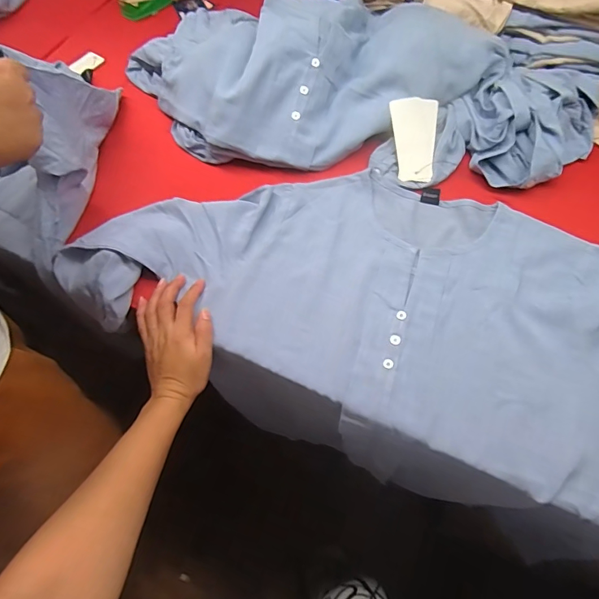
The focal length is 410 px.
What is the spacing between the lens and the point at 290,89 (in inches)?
21.99

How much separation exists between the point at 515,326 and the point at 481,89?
0.356 m

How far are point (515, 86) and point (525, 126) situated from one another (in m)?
0.063

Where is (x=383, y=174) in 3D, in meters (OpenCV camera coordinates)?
(0.120, -0.179, 0.566)

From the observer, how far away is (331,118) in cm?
58.4

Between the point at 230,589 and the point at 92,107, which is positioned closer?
the point at 92,107

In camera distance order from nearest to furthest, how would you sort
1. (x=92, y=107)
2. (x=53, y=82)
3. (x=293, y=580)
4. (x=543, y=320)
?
(x=543, y=320) → (x=53, y=82) → (x=92, y=107) → (x=293, y=580)

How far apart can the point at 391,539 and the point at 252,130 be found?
3.182 ft

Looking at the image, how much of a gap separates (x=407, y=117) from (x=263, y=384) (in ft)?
1.735

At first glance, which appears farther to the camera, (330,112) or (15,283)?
(15,283)

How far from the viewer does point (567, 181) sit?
0.547 metres

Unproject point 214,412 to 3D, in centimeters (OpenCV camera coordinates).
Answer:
(-23.5, 31.1, 118.2)

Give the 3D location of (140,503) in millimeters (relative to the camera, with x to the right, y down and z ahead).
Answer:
(-142, 181, 390)

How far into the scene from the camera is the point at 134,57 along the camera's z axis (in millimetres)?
686

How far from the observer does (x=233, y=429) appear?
1.190 meters

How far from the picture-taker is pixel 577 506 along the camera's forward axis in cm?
39.7

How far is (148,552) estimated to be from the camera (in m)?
1.090

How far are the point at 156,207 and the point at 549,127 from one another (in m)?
0.537

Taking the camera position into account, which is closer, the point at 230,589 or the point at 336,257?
the point at 336,257

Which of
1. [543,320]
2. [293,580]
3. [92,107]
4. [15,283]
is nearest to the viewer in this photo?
[543,320]

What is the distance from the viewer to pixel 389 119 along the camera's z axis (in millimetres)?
572

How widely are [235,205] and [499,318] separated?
364 mm

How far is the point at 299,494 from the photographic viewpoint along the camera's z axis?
114.5 centimetres
